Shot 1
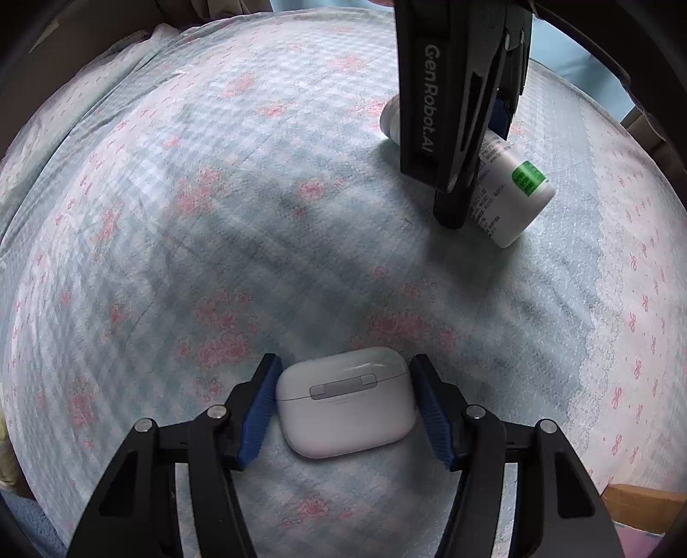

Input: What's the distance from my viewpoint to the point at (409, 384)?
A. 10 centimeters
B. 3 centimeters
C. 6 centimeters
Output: A
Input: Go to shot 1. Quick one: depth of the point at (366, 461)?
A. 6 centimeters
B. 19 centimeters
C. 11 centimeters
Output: C
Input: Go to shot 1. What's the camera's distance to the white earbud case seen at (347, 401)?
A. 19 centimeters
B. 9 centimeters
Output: B
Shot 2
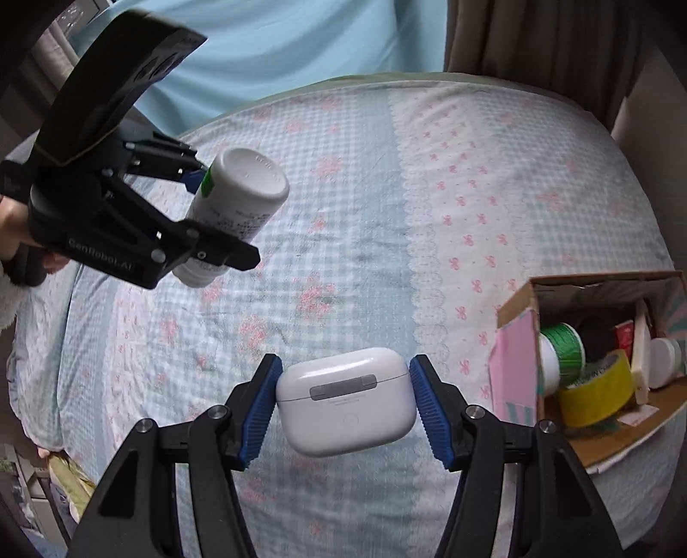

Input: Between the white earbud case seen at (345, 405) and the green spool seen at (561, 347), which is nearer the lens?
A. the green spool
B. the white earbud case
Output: B
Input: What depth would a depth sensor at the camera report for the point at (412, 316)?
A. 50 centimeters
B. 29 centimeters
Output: B
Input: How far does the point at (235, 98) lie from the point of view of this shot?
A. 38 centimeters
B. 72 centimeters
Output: B
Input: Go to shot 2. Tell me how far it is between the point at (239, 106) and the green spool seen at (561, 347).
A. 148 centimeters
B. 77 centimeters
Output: B
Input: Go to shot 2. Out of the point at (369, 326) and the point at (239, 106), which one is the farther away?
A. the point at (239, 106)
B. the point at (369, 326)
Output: A
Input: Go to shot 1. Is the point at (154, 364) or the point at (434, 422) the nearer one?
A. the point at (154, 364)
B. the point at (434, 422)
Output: B
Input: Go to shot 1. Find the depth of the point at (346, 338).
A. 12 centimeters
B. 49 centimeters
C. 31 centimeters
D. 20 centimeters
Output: A
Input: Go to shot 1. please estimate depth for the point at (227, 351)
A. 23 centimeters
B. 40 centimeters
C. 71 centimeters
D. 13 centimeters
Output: D
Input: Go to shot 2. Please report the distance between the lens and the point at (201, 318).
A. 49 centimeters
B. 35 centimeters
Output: B
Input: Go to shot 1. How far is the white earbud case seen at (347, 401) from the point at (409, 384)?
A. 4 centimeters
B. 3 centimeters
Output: B
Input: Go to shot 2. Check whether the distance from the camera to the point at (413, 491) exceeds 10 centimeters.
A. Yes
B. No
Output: A
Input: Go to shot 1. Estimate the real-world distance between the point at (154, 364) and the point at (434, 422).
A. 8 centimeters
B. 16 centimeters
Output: B
